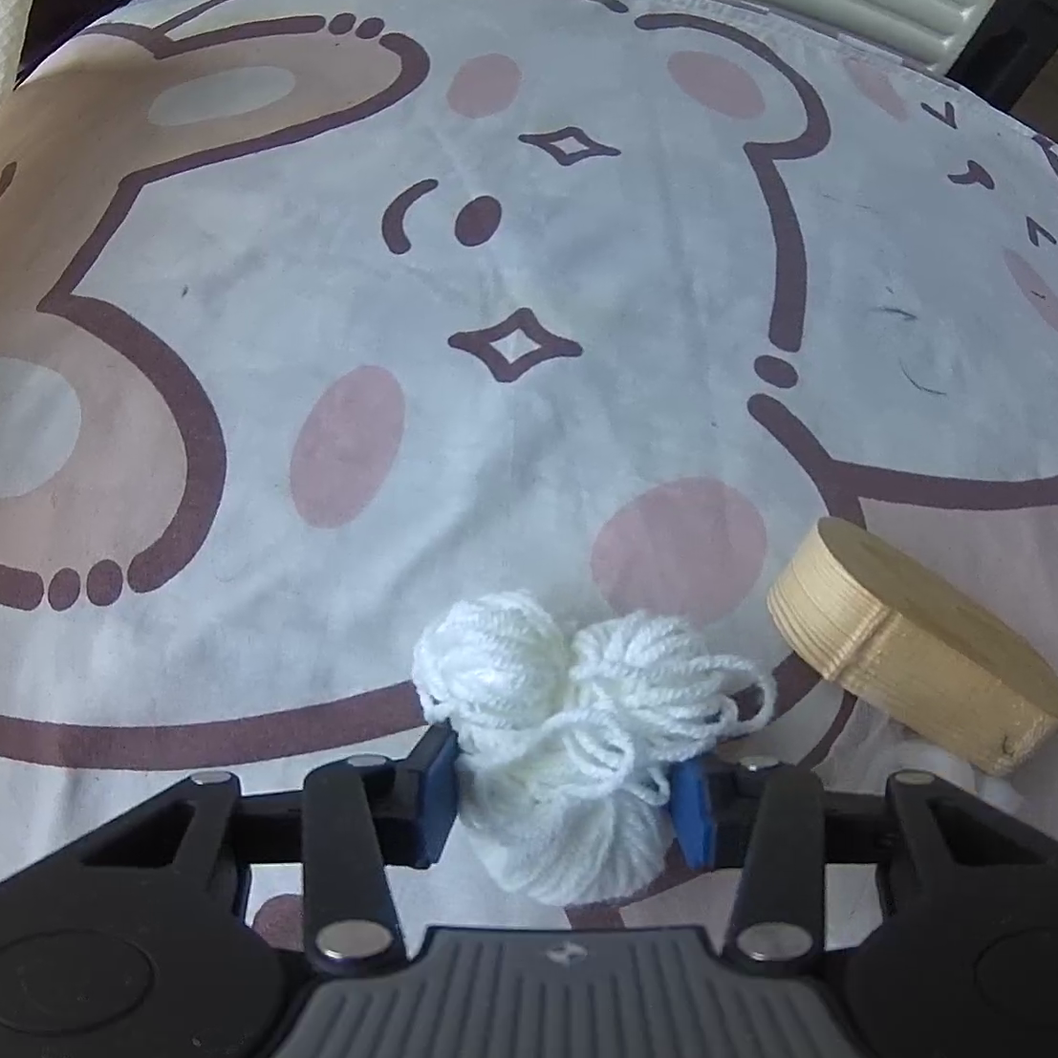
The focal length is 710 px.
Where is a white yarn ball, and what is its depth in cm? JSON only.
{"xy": [568, 729], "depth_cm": 12.2}
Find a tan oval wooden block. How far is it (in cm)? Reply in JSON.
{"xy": [876, 621], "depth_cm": 14.8}
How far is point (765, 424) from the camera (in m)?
0.21
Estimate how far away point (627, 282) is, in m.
0.22
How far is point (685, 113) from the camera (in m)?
0.25
